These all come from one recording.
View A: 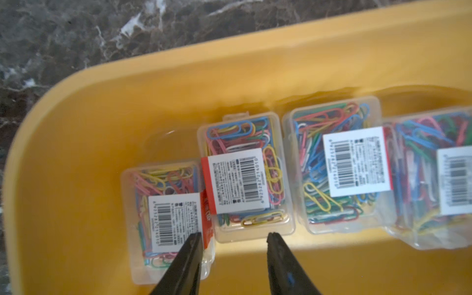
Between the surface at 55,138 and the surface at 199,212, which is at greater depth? surface at 199,212
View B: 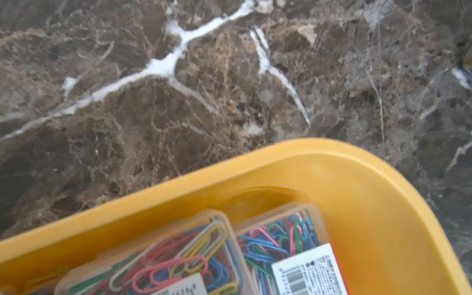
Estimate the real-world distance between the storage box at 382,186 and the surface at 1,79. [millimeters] 196
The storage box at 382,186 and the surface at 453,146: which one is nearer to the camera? storage box at 382,186
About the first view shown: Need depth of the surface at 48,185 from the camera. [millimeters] 72
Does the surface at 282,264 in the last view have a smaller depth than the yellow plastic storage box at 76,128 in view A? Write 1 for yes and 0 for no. 0
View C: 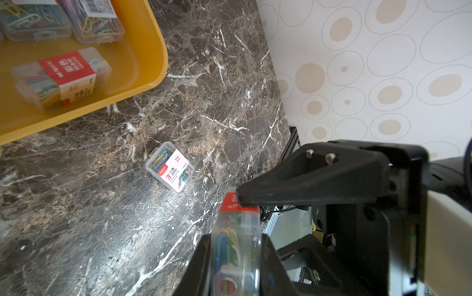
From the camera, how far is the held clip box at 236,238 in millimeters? 77
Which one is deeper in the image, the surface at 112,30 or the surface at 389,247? surface at 112,30
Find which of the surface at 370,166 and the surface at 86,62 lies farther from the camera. surface at 86,62
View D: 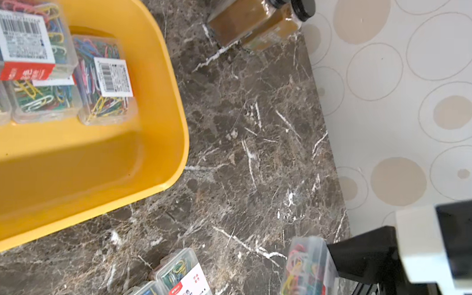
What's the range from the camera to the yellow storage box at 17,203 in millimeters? 212
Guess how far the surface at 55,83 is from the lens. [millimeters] 232
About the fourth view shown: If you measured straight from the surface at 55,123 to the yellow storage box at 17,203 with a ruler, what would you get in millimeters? 70
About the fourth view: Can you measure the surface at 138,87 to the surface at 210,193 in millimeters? 149
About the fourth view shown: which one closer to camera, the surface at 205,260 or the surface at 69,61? surface at 69,61
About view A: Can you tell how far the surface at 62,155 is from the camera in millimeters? 75
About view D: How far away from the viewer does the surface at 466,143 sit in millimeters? 602
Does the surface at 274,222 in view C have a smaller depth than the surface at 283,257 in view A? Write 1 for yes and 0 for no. 0
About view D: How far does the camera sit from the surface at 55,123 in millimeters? 247
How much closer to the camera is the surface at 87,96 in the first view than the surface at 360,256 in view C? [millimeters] 42
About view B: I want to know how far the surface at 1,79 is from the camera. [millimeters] 133
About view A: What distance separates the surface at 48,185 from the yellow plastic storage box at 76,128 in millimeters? 26
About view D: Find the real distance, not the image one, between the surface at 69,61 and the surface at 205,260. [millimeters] 242
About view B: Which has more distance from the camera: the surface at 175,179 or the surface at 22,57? surface at 22,57
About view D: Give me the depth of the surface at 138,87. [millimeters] 297
